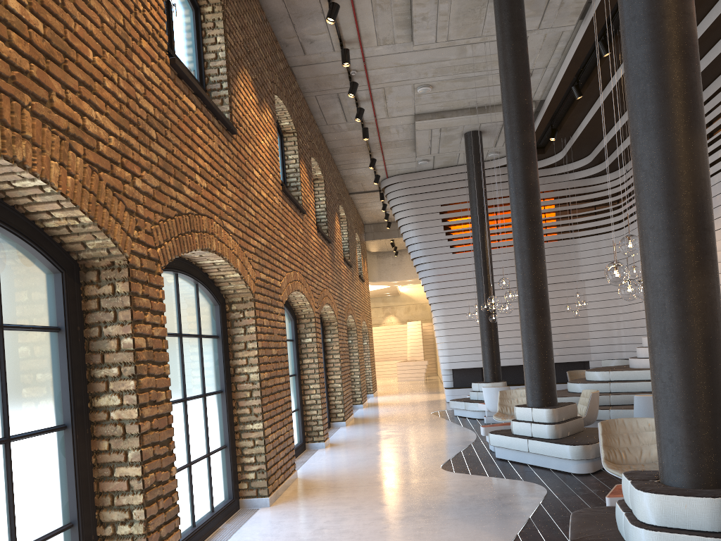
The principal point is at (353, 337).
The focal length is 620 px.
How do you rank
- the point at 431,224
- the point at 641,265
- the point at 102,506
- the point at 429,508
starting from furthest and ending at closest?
1. the point at 431,224
2. the point at 429,508
3. the point at 102,506
4. the point at 641,265

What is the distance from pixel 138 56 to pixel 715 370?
159 inches

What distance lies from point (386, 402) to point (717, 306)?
15144mm

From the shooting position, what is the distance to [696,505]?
310cm

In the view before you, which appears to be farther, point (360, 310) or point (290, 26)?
point (360, 310)

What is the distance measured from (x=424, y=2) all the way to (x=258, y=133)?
289 cm

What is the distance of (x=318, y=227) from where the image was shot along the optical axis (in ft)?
37.0

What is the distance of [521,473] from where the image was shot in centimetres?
729

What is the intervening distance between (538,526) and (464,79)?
8.29 meters

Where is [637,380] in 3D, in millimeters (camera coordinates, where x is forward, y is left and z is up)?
(10181, -4662, -694)

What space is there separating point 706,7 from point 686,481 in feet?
25.4

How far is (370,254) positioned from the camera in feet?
94.6

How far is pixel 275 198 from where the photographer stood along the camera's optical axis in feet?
26.3

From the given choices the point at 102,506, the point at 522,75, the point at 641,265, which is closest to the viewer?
the point at 641,265

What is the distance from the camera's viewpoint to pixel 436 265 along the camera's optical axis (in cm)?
1645

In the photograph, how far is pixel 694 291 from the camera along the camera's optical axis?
325 cm

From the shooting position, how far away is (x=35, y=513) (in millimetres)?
3288

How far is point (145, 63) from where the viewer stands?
14.0ft

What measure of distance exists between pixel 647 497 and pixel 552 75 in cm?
959

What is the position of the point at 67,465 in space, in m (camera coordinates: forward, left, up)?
(3.60, 1.65, -0.74)

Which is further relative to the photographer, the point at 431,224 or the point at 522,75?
the point at 431,224

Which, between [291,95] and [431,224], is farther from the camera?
[431,224]

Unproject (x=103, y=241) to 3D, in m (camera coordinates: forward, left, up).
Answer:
(3.58, 1.44, 0.56)
